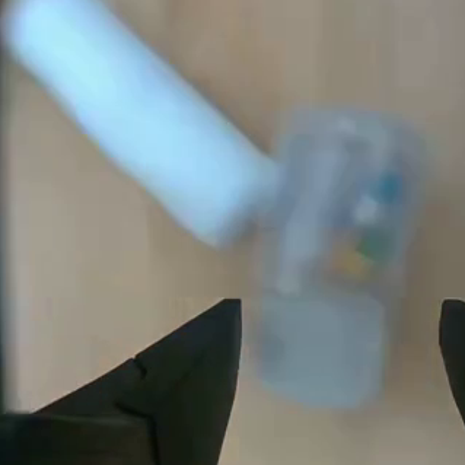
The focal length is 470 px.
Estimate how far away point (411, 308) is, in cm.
12.3
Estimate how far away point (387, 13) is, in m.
0.124
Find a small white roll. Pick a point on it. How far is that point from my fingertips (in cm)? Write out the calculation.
Where the fingertips would meet: at (350, 316), depth ≈ 10.9 cm
Small white roll: at (158, 129), depth ≈ 11.6 cm
Forward = object depth - fingertip depth = 11.6 - 10.9 = 0.7 cm
Right of the fingertips ≈ -4.7 cm
Down from the fingertips ≈ -4.5 cm
Total distance = sqrt(forward^2 + right^2 + down^2) = sqrt(0.7^2 + (-4.7)^2 + (-4.5)^2) = 6.5 cm
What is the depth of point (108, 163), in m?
0.142
